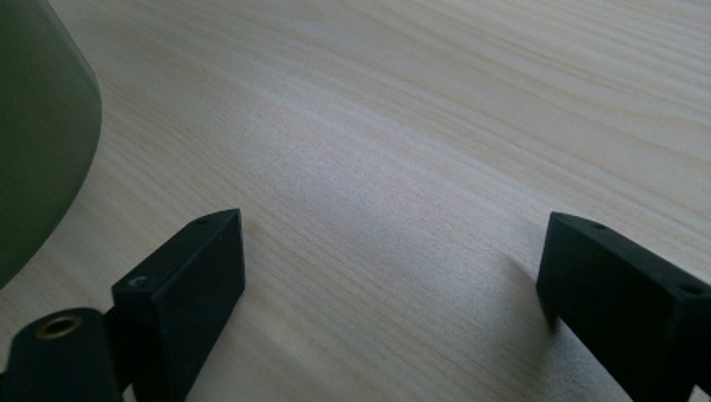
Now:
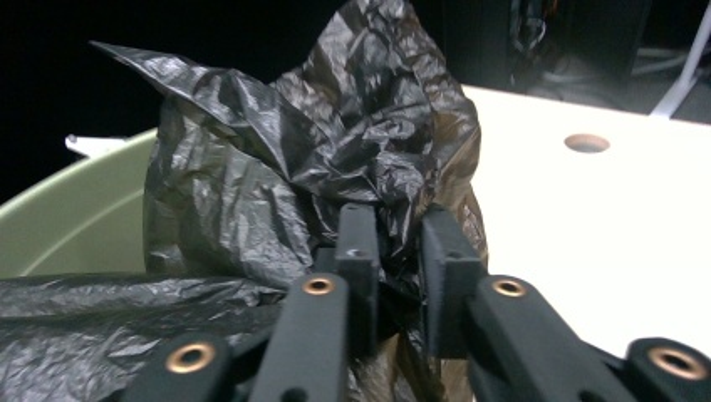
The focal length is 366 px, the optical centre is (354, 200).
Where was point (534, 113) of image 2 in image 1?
out of view
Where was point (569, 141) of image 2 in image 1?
out of view
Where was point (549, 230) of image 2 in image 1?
out of view
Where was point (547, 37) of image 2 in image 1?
out of view
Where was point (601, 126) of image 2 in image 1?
out of view
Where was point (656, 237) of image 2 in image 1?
out of view
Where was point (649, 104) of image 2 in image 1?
out of view
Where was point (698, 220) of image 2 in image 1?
out of view
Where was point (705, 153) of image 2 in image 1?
out of view
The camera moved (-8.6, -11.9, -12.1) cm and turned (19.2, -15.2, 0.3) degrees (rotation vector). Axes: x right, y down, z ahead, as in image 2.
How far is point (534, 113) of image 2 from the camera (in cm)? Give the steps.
Match in image 1: out of view, so can't triangulate
Depth ≈ 50.7 cm
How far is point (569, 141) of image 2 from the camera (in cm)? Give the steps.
Match in image 1: out of view, so can't triangulate
Depth ≈ 44.4 cm
